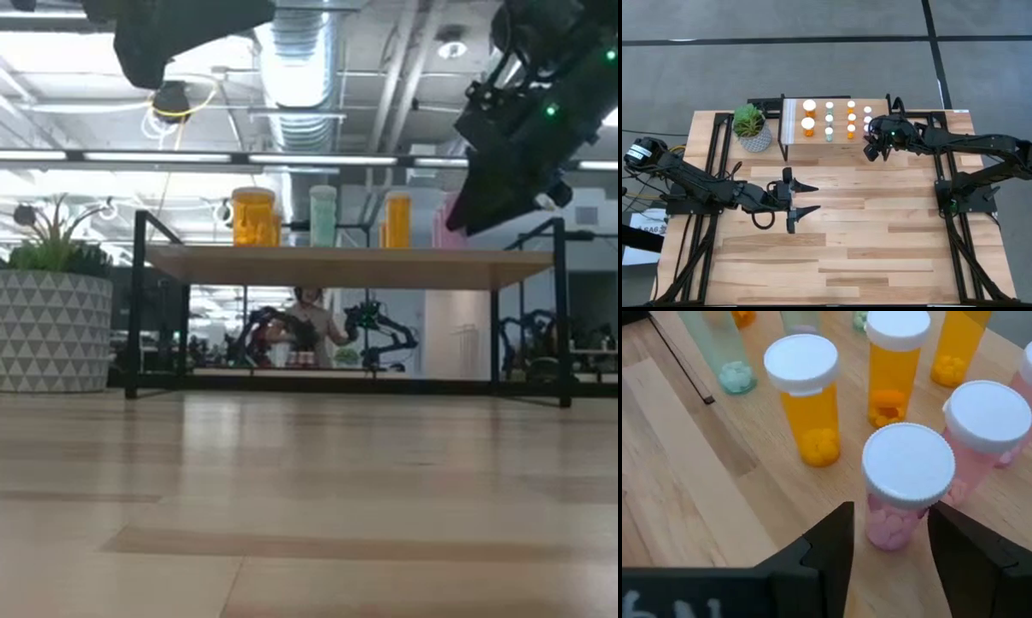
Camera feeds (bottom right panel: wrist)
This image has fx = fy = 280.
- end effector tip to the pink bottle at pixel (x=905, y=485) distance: 4 centimeters
